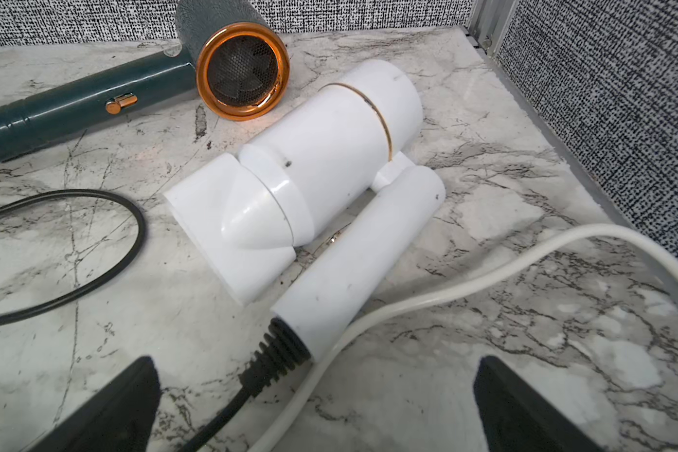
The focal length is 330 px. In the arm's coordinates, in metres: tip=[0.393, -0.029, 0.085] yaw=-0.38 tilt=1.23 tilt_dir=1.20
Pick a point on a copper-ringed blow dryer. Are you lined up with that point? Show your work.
Copper-ringed blow dryer: at (232, 59)
Going straight down, the gripper lands at: (320, 429)
Error right in the picture ≈ -0.072 m
Error up in the picture ≈ 0.218 m
Picture right, in the arm's axes = (cos(yaw), sin(yaw)) = (cos(-0.38), sin(-0.38)) = (0.929, -0.371)
Picture up, in the arm's axes = (-sin(yaw), cos(yaw)) = (0.371, 0.929)
Move = error right * picture right + error up * picture up = -0.072 * (0.929, -0.371) + 0.218 * (0.371, 0.929) = (0.014, 0.229) m
New position = tip + move = (0.393, -0.029) + (0.014, 0.229) = (0.407, 0.200) m
Length of the move = sqrt(0.014^2 + 0.229^2) = 0.229 m
Lined up (within 0.02 m)? 0.229 >= 0.02, so no
